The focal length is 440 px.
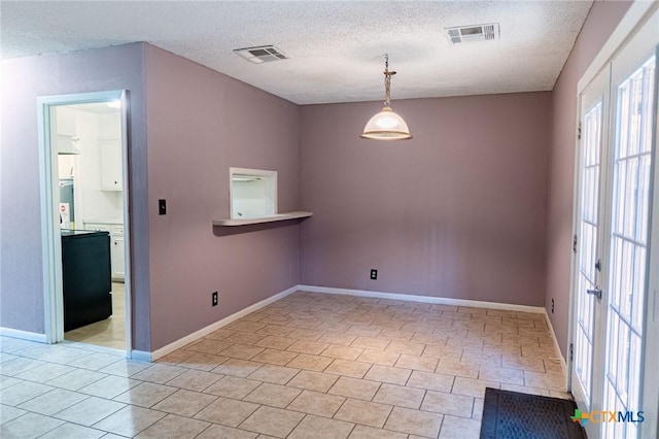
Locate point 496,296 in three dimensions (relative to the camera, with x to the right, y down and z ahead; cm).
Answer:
(193, 88, 512)

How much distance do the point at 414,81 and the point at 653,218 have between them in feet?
11.1

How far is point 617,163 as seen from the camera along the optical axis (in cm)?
195

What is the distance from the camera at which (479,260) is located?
5168mm

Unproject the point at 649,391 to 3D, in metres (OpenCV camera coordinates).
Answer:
(1.02, 0.55, 1.42)

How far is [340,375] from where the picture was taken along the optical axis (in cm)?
327

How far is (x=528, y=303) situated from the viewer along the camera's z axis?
4996mm

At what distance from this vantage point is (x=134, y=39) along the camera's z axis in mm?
3297

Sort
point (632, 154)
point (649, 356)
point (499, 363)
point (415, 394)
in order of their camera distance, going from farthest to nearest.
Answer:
point (499, 363) → point (415, 394) → point (632, 154) → point (649, 356)

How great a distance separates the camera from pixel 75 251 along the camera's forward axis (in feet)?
14.1

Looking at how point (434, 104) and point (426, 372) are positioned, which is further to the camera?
point (434, 104)

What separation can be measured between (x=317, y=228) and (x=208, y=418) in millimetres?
3494

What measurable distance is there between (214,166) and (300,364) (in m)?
1.98

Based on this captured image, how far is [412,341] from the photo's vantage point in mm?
4012

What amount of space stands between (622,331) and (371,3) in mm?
2132

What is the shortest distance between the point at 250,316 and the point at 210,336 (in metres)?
0.69

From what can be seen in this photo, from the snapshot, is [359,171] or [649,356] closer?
[649,356]

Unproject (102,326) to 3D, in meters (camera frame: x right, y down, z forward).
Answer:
(-2.27, 1.06, 4.44)

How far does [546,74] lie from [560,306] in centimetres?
215

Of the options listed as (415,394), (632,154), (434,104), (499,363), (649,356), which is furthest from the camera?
(434,104)

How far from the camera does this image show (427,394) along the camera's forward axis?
117 inches

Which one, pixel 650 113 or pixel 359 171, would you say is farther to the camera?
pixel 359 171

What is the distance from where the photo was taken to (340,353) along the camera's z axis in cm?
370
